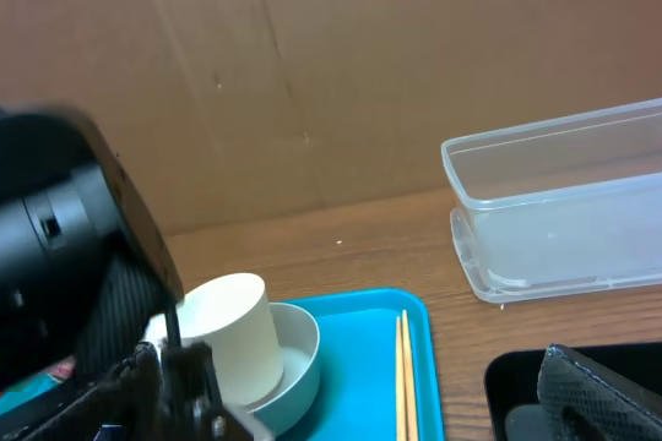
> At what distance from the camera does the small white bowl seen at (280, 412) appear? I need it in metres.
0.272 metres
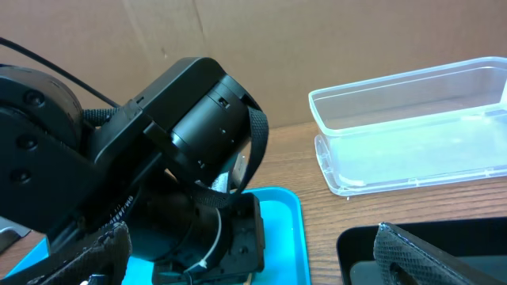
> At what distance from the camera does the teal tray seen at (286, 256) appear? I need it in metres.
0.296 metres
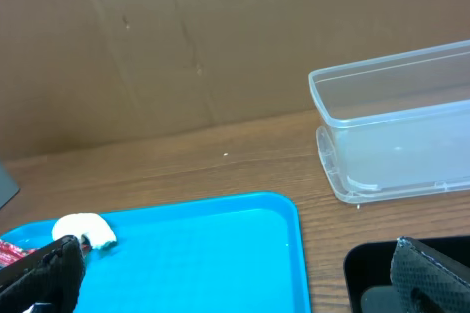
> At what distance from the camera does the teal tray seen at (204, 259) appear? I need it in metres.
0.341 metres
